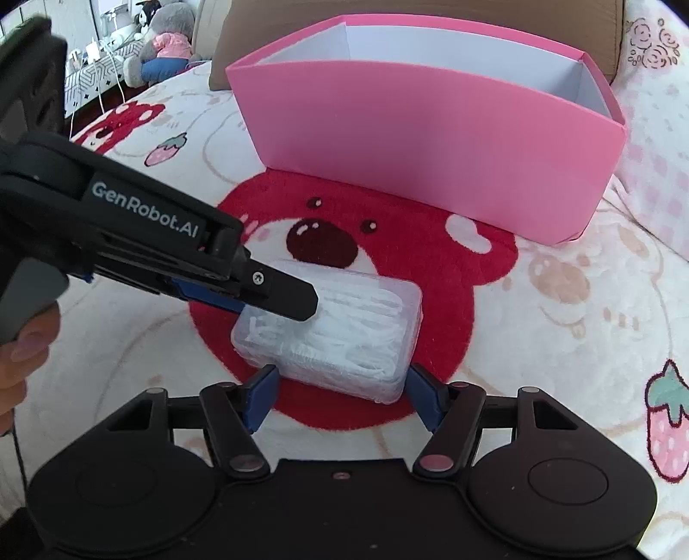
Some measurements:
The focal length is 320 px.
Guess how far the spot at (x=378, y=485) is from the lens. In cm, please. Reply in plain English.
The depth is 5.1 cm.
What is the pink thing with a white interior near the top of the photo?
It is an open box.
Camera-to-spot at (x=521, y=90) range (cm)? Reply in plain English.
Depth: 11.8 cm.
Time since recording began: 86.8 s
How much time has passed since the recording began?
86.8 seconds have passed since the recording began.
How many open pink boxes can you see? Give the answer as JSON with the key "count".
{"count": 1}
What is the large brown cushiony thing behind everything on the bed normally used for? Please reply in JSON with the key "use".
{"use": "resting or supporting the head or back"}
How far back from the lens is the fleece blanket at (x=560, y=323) (cm)? Reply in plain English.
16.0 cm, roughly.
The pink open box at (x=430, y=142) — depth (cm)? Reply in plain English.
The depth is 17.9 cm.
